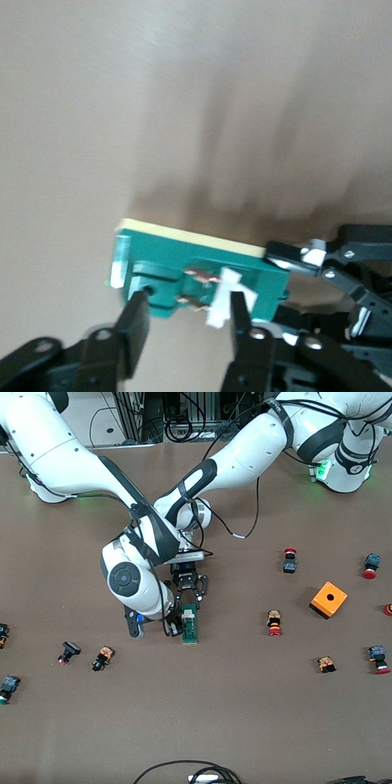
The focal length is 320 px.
> How far back from the lens is the spot at pixel <208, 235> in cm?
Looking through the camera, the spot at pixel <208, 235> is about 23 cm away.
> How far back from the lens is the spot at pixel <312, 144> in cm?
Looking through the camera, the spot at pixel <312, 144> is about 20 cm away.
> How far back from the lens is the spot at pixel <16, 380> in cm?
Looking through the camera, the spot at pixel <16, 380> is about 10 cm away.
> How far back from the lens is the spot at pixel <56, 31> in cm?
Looking through the camera, the spot at pixel <56, 31> is about 19 cm away.
> How far back from the lens is the spot at pixel <101, 88> in cm?
Looking through the camera, the spot at pixel <101, 88> is about 20 cm away.
> How far back from the lens is the load switch at <190, 273> in cm?
Looking through the camera, the load switch at <190, 273> is about 20 cm away.
